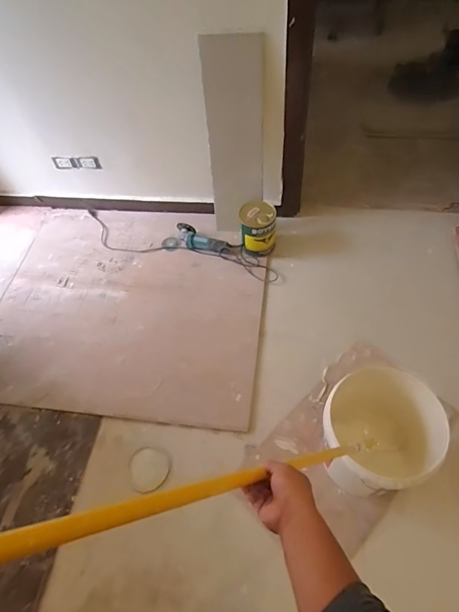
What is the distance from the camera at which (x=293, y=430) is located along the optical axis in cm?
135.9

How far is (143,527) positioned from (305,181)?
5.888 ft

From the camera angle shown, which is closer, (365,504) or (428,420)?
(428,420)

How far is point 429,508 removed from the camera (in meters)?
1.329

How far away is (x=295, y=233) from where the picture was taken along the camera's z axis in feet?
6.143

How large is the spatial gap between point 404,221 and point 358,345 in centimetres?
73.2

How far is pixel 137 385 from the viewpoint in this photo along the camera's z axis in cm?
152.1

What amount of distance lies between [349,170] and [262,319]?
103.0 cm

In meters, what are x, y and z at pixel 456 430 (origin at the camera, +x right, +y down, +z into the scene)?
(0.769, 0.420, 1.336)

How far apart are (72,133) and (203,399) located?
146.8cm

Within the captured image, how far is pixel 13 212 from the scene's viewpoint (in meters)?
2.068

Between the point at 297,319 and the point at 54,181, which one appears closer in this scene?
the point at 297,319

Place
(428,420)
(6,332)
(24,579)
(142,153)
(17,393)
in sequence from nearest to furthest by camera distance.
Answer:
(428,420) < (24,579) < (17,393) < (6,332) < (142,153)

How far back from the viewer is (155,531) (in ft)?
4.001

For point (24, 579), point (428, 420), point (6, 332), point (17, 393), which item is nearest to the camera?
point (428, 420)

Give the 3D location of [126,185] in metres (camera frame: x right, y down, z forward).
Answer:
(-0.533, -0.624, 2.046)

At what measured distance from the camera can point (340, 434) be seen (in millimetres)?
1370

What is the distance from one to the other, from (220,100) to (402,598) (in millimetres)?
1848

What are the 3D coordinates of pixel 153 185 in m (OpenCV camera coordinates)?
(-0.395, -0.627, 2.045)

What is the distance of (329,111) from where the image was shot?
101.87 inches

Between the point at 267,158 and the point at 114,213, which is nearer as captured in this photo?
the point at 267,158

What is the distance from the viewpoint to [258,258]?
1.774 metres

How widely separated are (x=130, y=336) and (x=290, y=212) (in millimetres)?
954
